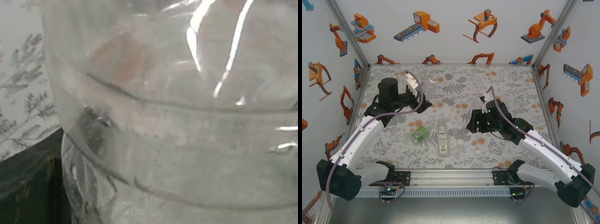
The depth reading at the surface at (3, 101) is 16.0 in.
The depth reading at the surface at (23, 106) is 15.9 in.
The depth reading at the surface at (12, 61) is 16.3 in.
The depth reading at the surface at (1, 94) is 16.1 in.
